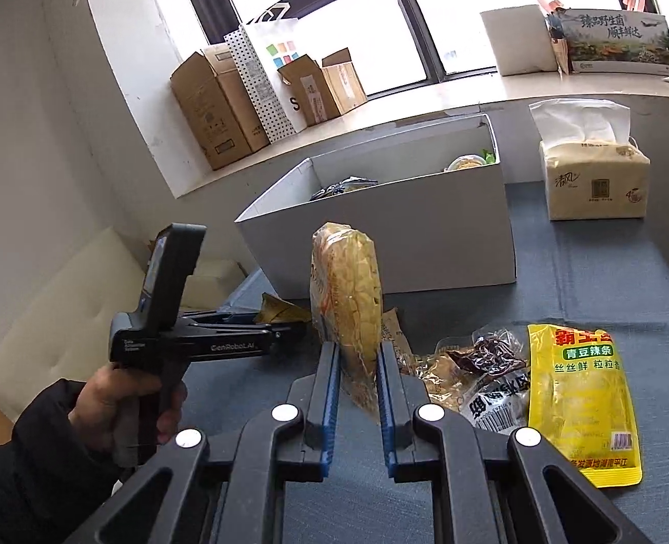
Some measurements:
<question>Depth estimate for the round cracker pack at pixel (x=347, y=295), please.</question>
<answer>11.0 cm</answer>
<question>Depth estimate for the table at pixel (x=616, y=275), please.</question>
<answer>20.5 cm</answer>
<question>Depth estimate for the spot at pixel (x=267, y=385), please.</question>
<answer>29.4 cm</answer>
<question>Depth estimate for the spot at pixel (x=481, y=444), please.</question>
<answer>6.3 cm</answer>
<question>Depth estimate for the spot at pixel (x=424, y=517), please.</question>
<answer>14.3 cm</answer>
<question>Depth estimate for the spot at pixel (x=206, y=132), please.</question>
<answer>92.0 cm</answer>
